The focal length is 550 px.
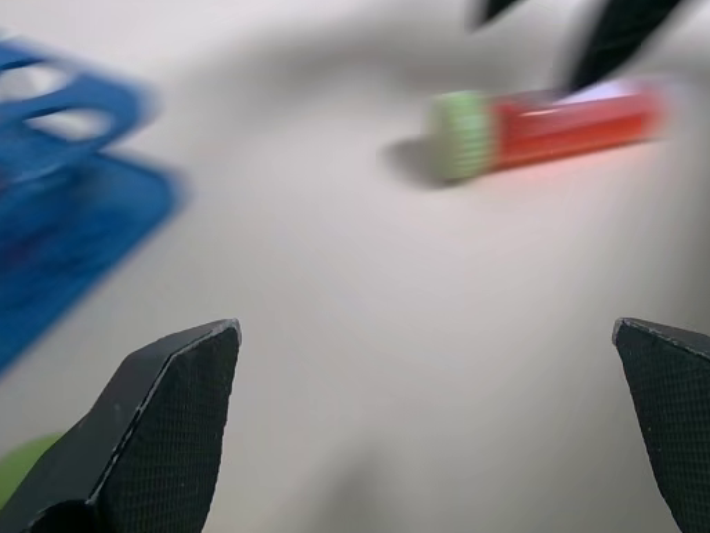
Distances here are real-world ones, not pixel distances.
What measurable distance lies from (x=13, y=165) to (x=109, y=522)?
150 millimetres

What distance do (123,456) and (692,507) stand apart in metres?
0.074

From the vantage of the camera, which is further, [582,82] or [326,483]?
[582,82]

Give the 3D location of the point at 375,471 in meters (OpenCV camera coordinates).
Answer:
(0.005, 0.053, 0.140)

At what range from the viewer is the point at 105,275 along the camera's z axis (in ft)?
0.628

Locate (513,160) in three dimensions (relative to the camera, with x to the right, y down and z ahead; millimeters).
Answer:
(64, -43, 220)

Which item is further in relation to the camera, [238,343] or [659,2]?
[659,2]

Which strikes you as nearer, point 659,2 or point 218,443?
point 218,443

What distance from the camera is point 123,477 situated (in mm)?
59

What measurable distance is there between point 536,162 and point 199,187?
5.42 inches

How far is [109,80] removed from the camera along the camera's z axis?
198mm

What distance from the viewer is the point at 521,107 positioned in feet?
0.710

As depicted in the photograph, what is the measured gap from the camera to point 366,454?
0.469 feet

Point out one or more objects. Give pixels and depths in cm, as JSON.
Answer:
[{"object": "red tube", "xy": [547, 122], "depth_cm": 21.5}]

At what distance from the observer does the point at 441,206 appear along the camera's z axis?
210 millimetres

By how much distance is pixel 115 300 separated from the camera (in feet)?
0.609

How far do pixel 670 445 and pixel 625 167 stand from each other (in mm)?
174

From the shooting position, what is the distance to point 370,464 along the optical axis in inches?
5.56
